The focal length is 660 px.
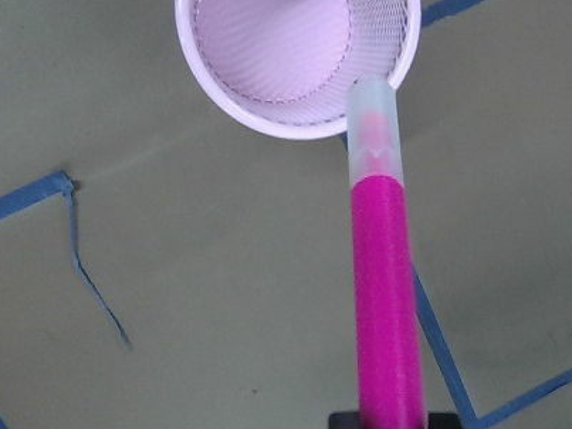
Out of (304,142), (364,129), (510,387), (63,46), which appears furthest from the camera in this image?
(510,387)

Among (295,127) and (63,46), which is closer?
(295,127)

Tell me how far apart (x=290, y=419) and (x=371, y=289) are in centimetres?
25.2

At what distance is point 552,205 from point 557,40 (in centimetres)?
9.5

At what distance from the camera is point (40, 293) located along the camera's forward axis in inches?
14.04

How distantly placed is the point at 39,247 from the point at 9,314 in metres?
0.040

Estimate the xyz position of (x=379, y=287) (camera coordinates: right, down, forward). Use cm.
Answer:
(2.4, 1.8, 16.4)

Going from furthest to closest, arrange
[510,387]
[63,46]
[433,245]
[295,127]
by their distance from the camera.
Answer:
[510,387] > [433,245] > [63,46] > [295,127]

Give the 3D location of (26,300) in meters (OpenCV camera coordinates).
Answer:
(-0.134, 0.045, 0.356)

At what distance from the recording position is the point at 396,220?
17.4 centimetres

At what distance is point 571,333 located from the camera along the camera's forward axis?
1.333 ft

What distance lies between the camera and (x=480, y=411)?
41.1 cm

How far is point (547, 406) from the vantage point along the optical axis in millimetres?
418

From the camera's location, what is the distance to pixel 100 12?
1.068ft

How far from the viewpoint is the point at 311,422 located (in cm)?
39.7

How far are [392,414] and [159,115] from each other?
0.760ft

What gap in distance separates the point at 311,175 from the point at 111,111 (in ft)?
0.350

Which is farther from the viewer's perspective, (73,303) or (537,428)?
(537,428)

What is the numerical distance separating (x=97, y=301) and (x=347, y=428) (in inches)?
9.51

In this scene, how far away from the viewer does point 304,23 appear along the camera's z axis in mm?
332

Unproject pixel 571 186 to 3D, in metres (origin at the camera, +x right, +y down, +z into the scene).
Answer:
(0.170, -0.017, 0.381)

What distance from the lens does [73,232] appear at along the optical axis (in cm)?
35.1

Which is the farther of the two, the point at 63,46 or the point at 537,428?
the point at 537,428
